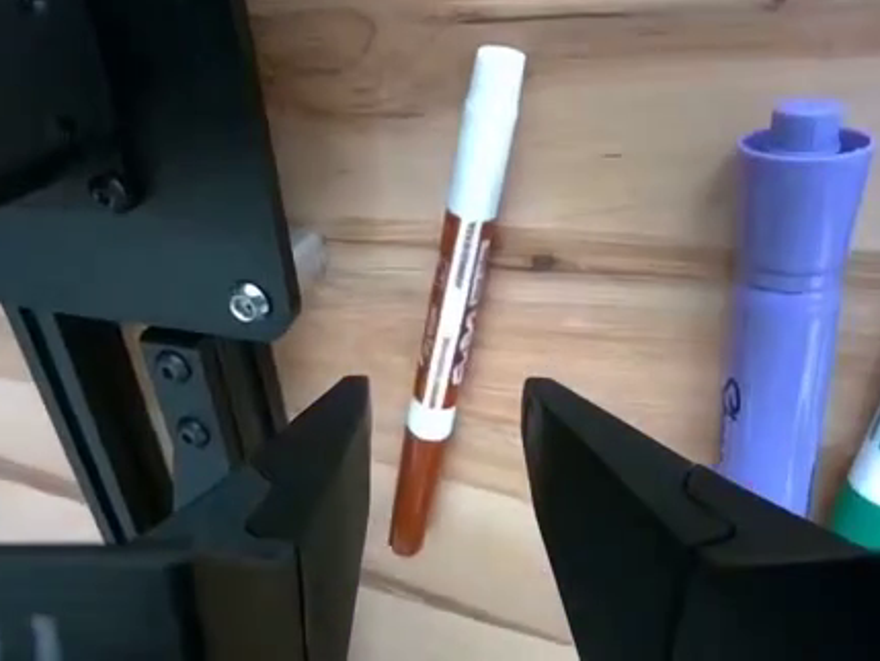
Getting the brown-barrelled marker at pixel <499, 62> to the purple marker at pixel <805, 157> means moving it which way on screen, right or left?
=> Right
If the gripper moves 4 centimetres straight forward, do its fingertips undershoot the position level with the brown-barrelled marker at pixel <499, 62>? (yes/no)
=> No
